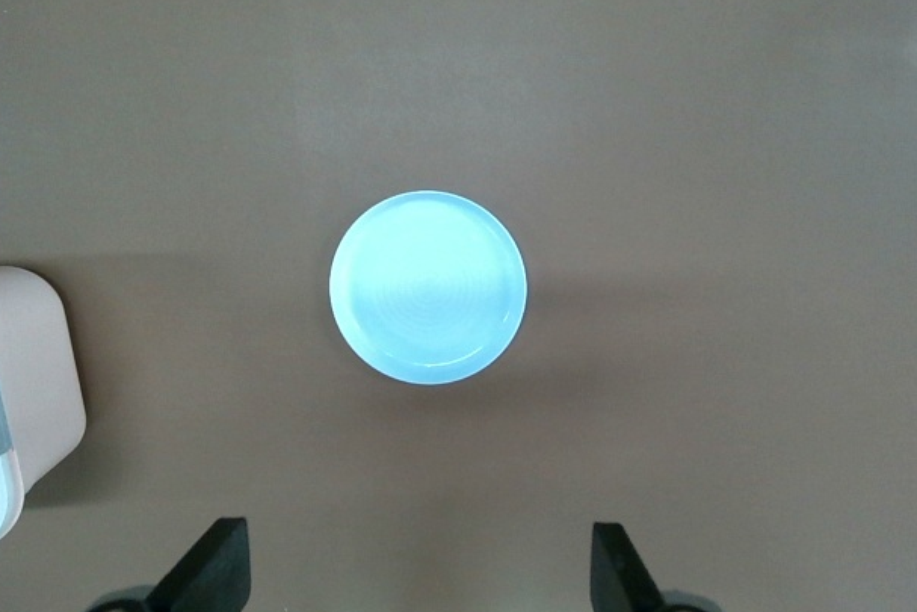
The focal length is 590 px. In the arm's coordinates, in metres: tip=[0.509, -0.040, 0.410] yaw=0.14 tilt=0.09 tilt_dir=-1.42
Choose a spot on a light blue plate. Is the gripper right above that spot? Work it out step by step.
Light blue plate: at (428, 283)
Going straight down, the gripper lands at: (448, 296)
Gap right in the image ~ -0.018 m
Gap up in the image ~ 0.014 m
Image right, in the arm's axes = (cos(yaw), sin(yaw)) = (cos(0.14), sin(0.14)) = (0.990, 0.140)
Image up, in the arm's axes = (-sin(yaw), cos(yaw)) = (-0.140, 0.990)
Move = gap right * image right + gap up * image up = -0.018 * (0.990, 0.140) + 0.014 * (-0.140, 0.990) = (-0.020, 0.011) m
Target = tip + move = (0.509, -0.040) + (-0.020, 0.011) = (0.489, -0.029) m
Length of the move = sqrt((-0.020)**2 + 0.011**2) = 0.023 m
Lined up (within 0.02 m)? 0.023 >= 0.02, so no
